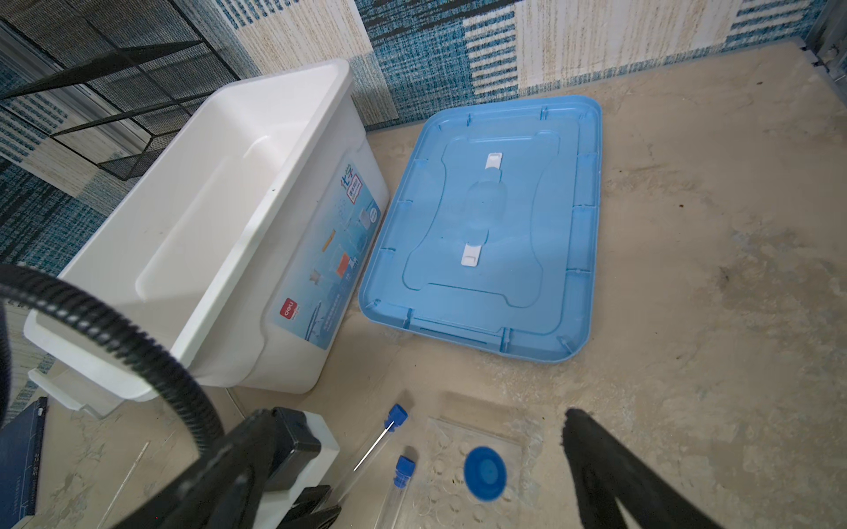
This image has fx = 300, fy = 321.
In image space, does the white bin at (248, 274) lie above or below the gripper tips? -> The white bin at (248, 274) appears above the gripper tips in the shot.
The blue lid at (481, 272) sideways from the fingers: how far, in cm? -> Looks like 7.2 centimetres to the right.
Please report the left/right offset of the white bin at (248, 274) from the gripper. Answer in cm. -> Maybe 12.7 centimetres to the left.
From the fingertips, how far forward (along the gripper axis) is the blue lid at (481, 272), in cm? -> Close to 22.8 centimetres.
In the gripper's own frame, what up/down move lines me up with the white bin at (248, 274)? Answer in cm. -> Move the gripper 2.4 centimetres down.
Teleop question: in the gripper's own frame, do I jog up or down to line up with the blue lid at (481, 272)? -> It's down in the gripper's frame.
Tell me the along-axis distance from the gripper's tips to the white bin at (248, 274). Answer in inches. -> 5.5 inches more.
